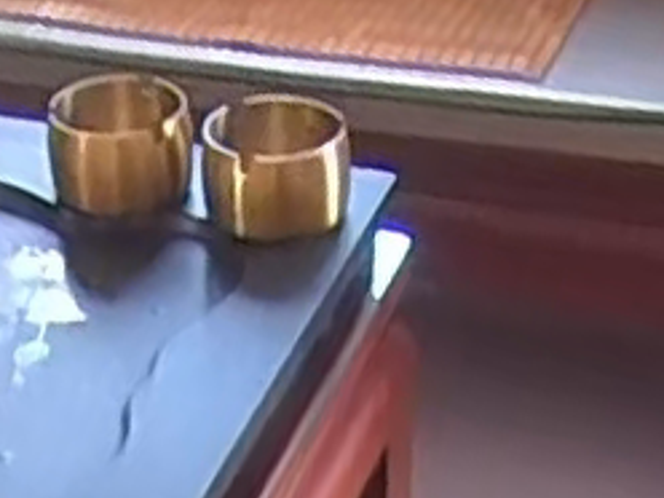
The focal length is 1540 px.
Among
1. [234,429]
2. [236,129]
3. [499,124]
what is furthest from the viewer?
[499,124]

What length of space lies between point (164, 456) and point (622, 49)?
2.644 feet

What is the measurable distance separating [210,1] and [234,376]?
931mm

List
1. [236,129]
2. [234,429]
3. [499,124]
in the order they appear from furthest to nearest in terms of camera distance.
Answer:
[499,124]
[236,129]
[234,429]

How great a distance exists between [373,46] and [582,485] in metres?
0.451

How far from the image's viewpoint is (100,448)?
67.0 cm

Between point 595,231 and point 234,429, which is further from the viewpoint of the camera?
point 595,231

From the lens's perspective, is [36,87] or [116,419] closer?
[116,419]

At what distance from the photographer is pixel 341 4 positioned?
147.6cm

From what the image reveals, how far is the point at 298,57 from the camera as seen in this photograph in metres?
1.424

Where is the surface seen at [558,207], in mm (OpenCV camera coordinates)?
(195, -35, 1350)

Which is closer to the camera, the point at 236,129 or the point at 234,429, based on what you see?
the point at 234,429

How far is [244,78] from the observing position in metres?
1.453

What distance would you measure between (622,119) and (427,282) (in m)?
0.227

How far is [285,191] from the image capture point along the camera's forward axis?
0.795 metres

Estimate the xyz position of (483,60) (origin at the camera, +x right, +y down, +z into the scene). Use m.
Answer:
(0.135, -0.169, 1.406)

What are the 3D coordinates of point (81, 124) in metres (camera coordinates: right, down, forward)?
(-0.137, -0.068, 0.847)

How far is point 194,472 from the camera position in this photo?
0.648m

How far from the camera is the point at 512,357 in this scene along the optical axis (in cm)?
143.3

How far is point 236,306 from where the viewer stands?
2.492 feet

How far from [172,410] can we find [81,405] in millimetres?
49

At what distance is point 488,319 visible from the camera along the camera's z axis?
142.5 cm

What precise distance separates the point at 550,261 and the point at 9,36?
0.563 m
